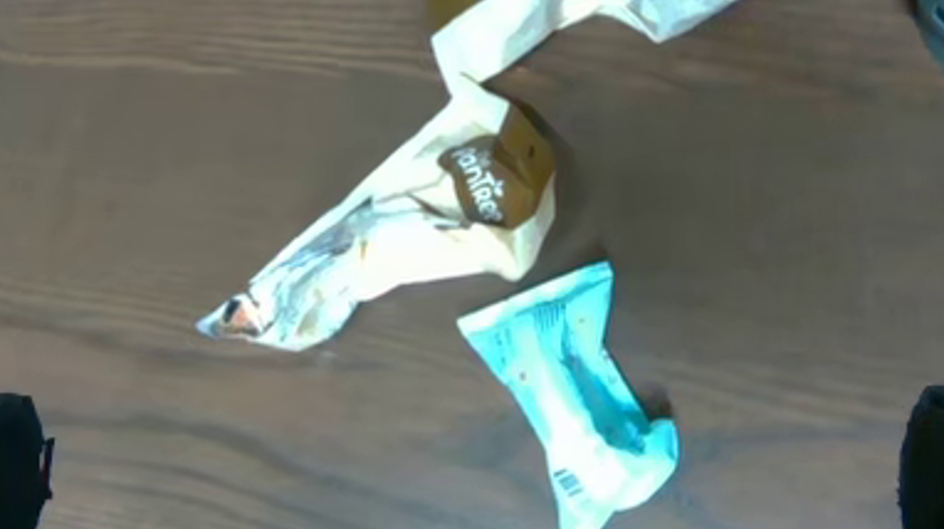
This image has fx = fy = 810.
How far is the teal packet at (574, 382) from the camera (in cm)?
38.5
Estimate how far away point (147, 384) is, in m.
0.490
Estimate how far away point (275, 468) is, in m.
0.452
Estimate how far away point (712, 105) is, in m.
0.467
